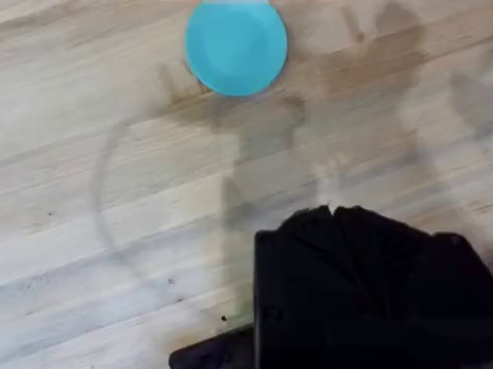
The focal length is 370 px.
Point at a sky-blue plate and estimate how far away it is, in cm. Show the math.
Pixel: (236, 45)
Edges: (186, 49), (286, 49)
Apparent size = 286 − 186 = 100 px
True size ≈ 11.3 cm
Depth = focal length × true size / apparent size = 370 × 11.3 / 100 = 41.8 cm
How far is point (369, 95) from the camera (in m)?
0.451
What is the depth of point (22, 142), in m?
0.424
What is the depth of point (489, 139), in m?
0.472
